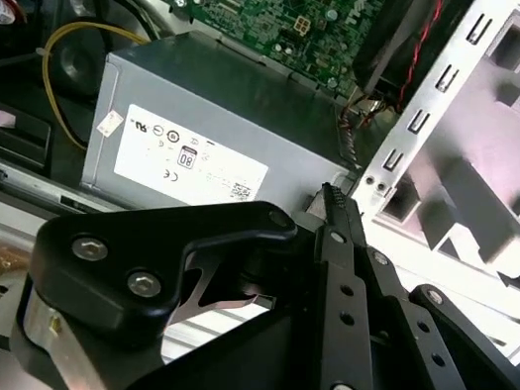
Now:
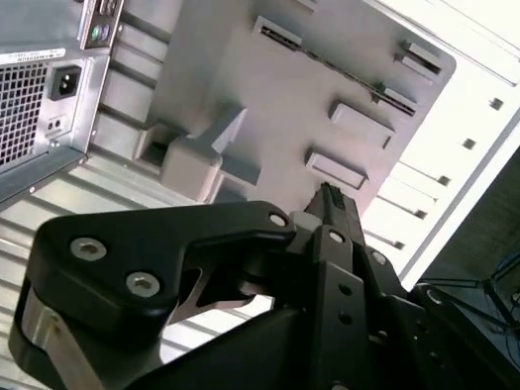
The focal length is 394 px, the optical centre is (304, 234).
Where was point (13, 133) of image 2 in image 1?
hidden
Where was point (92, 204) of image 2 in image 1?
hidden
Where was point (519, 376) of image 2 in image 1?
on the gripper
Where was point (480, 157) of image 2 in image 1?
out of view
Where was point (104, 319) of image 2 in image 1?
on the gripper
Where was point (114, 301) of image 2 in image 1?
on the gripper
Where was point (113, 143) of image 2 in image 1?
hidden
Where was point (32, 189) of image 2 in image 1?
hidden
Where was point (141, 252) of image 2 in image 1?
on the gripper
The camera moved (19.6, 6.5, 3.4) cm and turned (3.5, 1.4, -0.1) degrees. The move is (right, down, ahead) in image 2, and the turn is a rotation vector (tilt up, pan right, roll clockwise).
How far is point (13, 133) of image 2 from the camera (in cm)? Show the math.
Match in image 1: hidden, so can't triangulate
Estimated depth ≈ 26.2 cm
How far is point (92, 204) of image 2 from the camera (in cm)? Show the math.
Match in image 1: hidden, so can't triangulate
Estimated depth ≈ 38.8 cm
